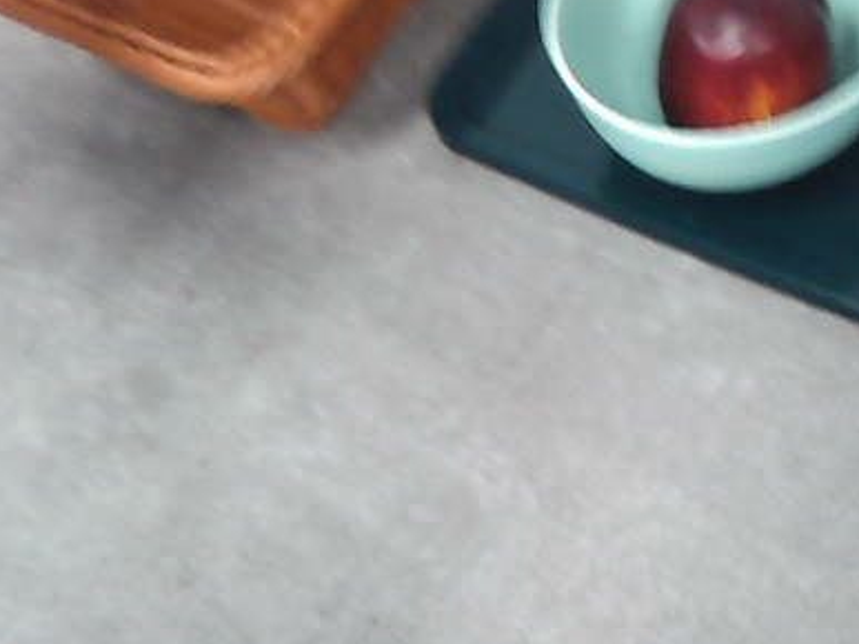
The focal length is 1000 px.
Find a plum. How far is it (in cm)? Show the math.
Pixel: (742, 36)
Edges: (664, 37), (829, 37)
Size in pixels = 829 - 664 = 165 px
Physical size ≈ 5.2 cm
Depth = focal length * physical size / size in pixels = 1000 * 5.2 / 165 = 31.5 cm
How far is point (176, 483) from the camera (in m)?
0.376
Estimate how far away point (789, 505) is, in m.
0.313
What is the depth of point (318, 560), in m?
0.348
